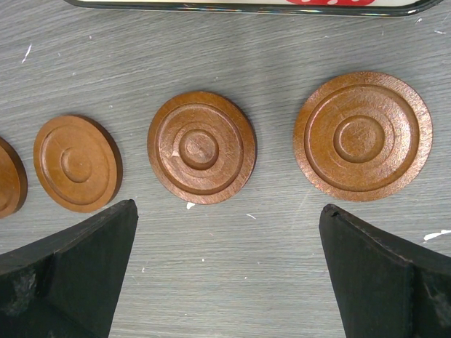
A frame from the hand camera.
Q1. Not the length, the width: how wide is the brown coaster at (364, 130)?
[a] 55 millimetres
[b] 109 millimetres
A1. [b]

